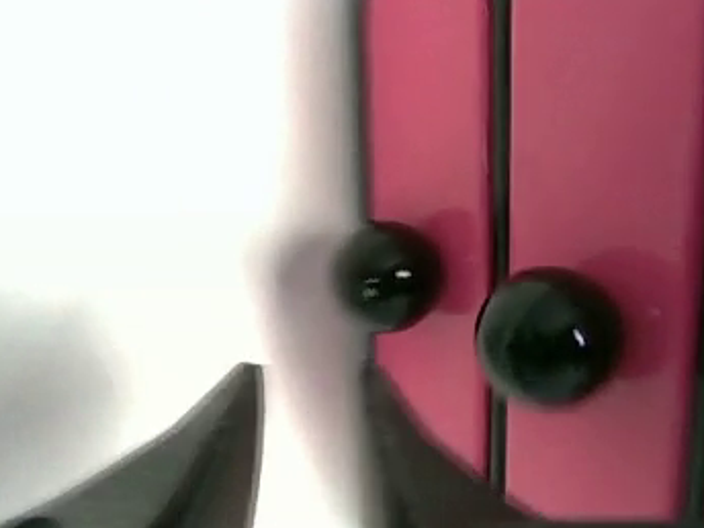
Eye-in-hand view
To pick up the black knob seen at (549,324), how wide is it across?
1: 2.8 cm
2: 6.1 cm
1: 2.8 cm
